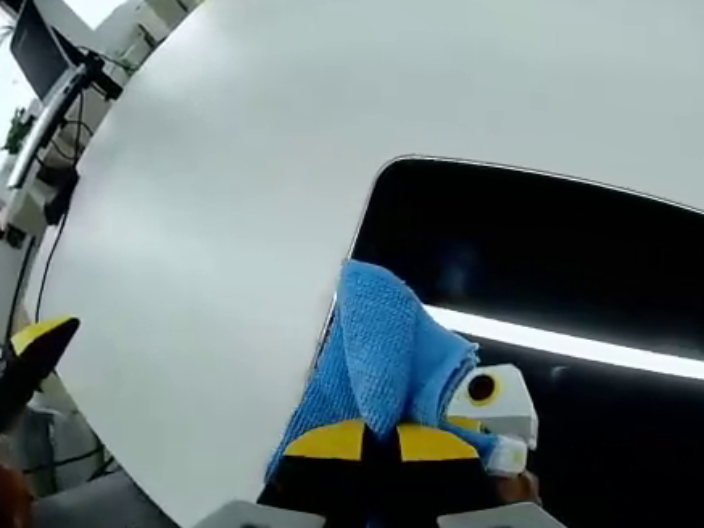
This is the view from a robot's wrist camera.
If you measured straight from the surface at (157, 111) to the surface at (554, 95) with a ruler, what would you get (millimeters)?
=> 424 mm
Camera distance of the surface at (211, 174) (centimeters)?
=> 23.9 cm
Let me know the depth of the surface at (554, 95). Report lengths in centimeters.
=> 16.0 cm
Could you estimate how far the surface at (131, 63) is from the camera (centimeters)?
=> 330.9 cm
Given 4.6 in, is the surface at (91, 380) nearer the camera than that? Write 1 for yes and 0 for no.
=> 0
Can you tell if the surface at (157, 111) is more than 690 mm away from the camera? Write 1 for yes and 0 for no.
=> 0
